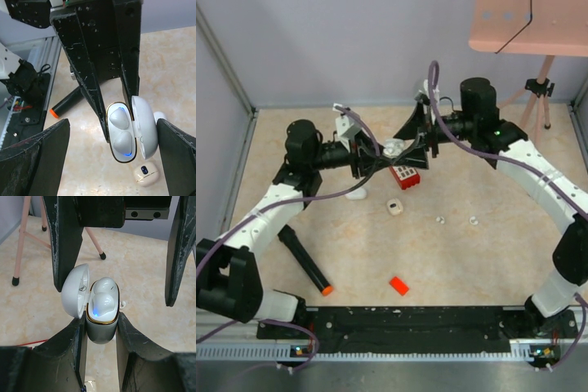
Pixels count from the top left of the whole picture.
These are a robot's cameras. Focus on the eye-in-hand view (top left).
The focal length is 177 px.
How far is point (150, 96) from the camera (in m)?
0.518
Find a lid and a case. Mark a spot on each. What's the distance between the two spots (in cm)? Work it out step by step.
Lid: pixel (145, 126), depth ≈ 13.5 cm
Case: pixel (119, 136), depth ≈ 14.3 cm
Difference in the image plane ≈ 2.2 cm
Depth difference = 14.3 - 13.5 = 0.8 cm
Total distance = sqrt(difference in the image plane^2 + depth difference^2) = sqrt(2.2^2 + 0.8^2) = 2.3 cm
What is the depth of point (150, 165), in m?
0.398
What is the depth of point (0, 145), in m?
0.509
